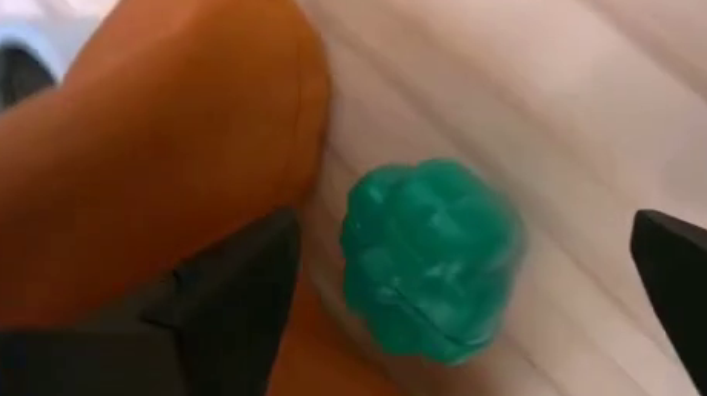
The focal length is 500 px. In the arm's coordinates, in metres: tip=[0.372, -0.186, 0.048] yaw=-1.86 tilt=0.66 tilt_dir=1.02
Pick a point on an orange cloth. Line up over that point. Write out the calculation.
Orange cloth: at (129, 128)
Going straight down, the gripper lands at: (475, 227)
Offset right in the picture ≈ -0.062 m
Offset up in the picture ≈ 0.022 m
Picture right, in the arm's axes = (cos(yaw), sin(yaw)) = (cos(-1.86), sin(-1.86)) = (-0.285, -0.958)
Picture up, in the arm's axes = (-sin(yaw), cos(yaw)) = (0.958, -0.285)
Move = offset right · picture right + offset up · picture up = -0.062 · (-0.285, -0.958) + 0.022 · (0.958, -0.285) = (0.039, 0.053) m
Target = tip + move = (0.372, -0.186) + (0.039, 0.053) = (0.411, -0.133) m
Length of the move = √(0.039² + 0.053²) = 0.066 m
Lined up before moving (within 0.02 m)? 0.066 ≥ 0.02, so no
